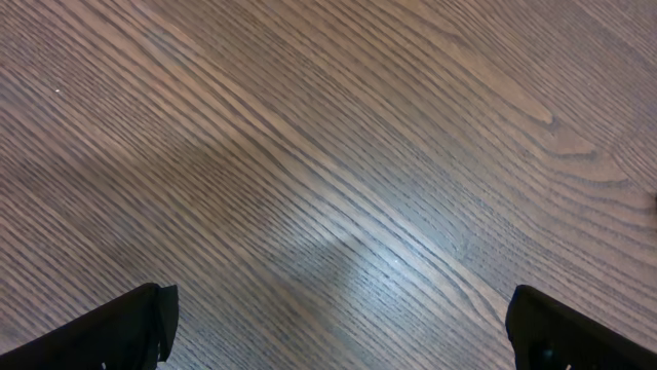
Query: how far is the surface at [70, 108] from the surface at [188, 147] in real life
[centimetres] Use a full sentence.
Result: The distance of the surface at [188, 147] from the surface at [70, 108] is about 6.3 centimetres.
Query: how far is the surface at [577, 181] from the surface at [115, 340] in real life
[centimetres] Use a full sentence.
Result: The distance of the surface at [115, 340] from the surface at [577, 181] is about 26.1 centimetres.
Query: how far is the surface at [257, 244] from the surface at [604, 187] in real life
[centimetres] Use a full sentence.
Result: The distance of the surface at [604, 187] from the surface at [257, 244] is about 23.1 centimetres.
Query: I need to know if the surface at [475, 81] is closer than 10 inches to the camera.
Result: yes
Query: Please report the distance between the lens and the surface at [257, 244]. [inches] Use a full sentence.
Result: In this image, the depth of the surface at [257, 244] is roughly 7.0 inches.
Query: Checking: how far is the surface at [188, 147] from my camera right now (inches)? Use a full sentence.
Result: Measured from the camera, the surface at [188, 147] is 7.1 inches away.
